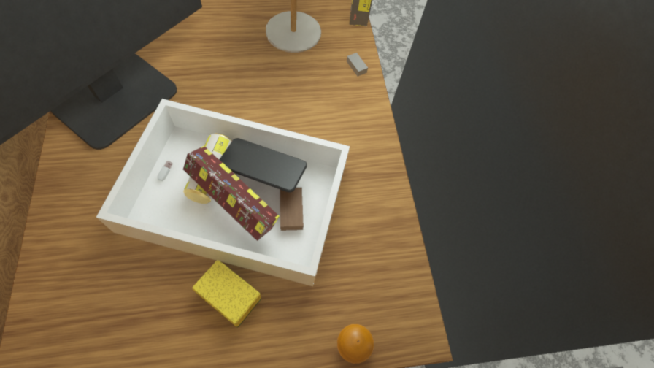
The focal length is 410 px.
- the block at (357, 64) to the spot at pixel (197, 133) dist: 0.40 meters
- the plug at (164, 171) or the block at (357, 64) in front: the plug
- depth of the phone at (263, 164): 0.77 meters
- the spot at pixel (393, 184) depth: 0.84 meters
